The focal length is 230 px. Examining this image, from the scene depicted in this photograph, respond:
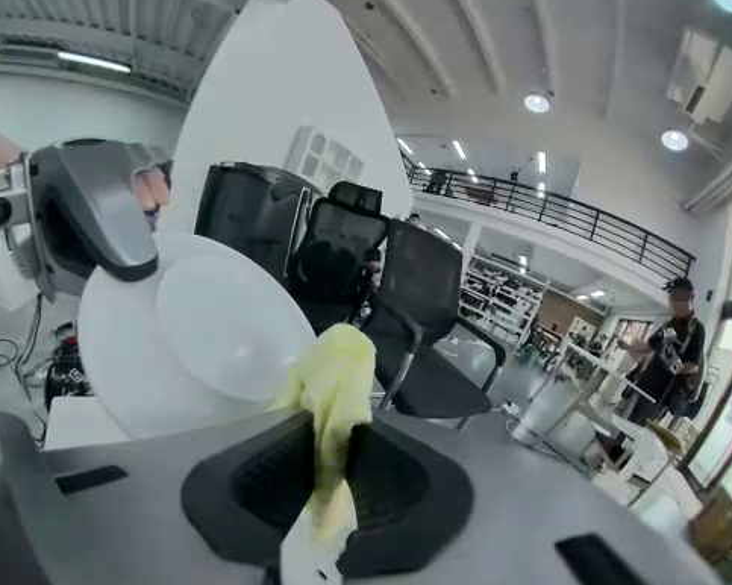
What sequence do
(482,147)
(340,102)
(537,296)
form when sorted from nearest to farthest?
(340,102) → (537,296) → (482,147)

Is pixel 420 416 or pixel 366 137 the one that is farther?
pixel 366 137

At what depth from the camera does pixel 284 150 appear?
2.207 meters

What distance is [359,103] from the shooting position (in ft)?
8.460

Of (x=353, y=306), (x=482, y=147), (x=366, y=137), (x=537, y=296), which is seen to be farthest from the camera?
(x=482, y=147)

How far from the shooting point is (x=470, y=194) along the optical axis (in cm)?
567.1

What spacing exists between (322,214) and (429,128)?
6.522 metres

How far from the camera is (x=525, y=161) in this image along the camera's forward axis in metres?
4.895

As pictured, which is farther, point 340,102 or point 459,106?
point 459,106

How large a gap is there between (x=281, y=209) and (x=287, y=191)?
11.5cm

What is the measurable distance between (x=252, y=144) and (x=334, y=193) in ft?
4.422

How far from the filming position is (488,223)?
5.165 metres

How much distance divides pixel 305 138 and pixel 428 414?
9.070 ft

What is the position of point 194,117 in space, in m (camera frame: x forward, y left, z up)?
(0.971, 1.031, 1.108)

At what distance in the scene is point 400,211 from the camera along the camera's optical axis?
425.2 cm

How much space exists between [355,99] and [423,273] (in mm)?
2883

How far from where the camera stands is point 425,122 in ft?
18.910

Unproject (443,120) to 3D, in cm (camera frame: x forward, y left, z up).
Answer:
(549.5, -230.1, 481.5)

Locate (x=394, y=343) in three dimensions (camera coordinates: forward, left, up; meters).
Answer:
(1.012, -0.130, -0.226)

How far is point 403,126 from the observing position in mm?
6132

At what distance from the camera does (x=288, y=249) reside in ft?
4.522

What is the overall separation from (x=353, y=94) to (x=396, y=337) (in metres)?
3.149

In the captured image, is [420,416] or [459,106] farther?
[459,106]
